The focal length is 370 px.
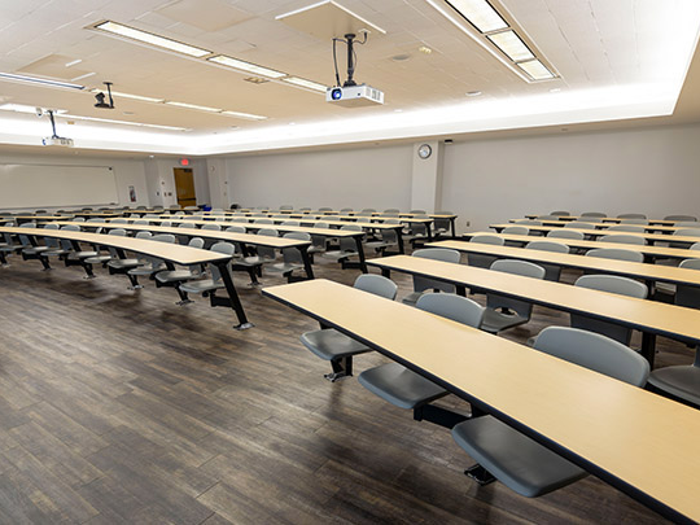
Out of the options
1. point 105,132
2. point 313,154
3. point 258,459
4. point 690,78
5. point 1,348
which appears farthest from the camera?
point 313,154

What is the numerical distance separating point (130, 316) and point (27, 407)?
6.53ft

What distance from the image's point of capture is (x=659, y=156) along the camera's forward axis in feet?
29.3

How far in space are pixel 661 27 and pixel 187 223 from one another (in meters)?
7.74

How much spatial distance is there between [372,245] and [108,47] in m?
6.07

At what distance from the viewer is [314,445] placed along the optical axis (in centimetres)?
242

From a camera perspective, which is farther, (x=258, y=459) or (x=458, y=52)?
(x=458, y=52)

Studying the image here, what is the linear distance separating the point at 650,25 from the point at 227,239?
574cm

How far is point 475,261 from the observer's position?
4.98 meters

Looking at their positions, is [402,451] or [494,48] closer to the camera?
[402,451]

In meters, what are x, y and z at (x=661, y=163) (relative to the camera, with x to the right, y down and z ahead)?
(6.69, -2.14, 8.92)

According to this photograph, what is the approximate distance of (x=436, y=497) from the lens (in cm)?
208

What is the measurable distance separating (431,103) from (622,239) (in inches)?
180

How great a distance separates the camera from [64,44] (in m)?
4.06

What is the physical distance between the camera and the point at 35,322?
427 cm

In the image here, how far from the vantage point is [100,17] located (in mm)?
3487

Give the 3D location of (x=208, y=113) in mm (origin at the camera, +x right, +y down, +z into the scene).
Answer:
(-3419, -3567, 8608)

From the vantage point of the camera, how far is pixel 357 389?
3.09m

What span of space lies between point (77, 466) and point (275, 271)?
11.0ft

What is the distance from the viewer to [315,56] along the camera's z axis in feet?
16.1

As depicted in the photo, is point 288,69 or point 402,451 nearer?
point 402,451

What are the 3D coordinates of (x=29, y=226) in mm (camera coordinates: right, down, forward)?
(-6966, -790, 7383)

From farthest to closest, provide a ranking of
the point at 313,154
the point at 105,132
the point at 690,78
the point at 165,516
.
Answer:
1. the point at 313,154
2. the point at 105,132
3. the point at 690,78
4. the point at 165,516
